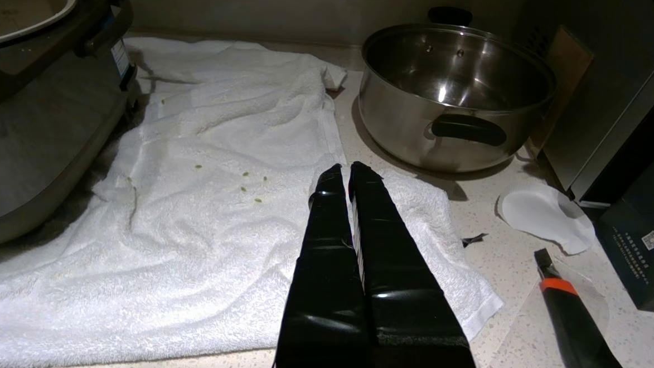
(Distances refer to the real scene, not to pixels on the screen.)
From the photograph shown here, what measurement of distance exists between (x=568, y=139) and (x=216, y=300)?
0.460 metres

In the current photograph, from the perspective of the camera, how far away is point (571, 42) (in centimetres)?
46.8

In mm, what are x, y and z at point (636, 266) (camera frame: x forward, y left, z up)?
(382, -329, -88)

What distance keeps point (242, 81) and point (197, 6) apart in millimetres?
205

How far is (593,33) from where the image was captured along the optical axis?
1.416 ft

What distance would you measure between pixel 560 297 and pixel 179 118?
1.675ft

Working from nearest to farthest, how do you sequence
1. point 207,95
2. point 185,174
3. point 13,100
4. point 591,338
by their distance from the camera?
point 13,100
point 591,338
point 185,174
point 207,95

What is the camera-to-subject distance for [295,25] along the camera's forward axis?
0.668m

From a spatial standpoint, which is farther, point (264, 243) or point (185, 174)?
point (185, 174)

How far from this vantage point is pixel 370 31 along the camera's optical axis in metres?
0.668

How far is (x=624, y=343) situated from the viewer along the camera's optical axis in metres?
0.342

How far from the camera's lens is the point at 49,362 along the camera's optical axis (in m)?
0.283

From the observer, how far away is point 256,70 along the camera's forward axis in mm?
605

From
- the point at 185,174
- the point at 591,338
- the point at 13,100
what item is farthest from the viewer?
the point at 185,174

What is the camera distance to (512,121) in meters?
0.409

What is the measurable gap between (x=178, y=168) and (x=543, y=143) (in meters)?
0.494

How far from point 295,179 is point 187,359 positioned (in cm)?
22.6

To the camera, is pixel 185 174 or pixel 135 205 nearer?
pixel 135 205

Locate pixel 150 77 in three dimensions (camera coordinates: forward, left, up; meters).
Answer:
(0.589, 0.292, 0.176)

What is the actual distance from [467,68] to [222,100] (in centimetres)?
38.9

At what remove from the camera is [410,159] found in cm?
47.4

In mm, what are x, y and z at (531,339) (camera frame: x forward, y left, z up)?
(339, -194, -149)

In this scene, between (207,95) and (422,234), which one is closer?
(422,234)
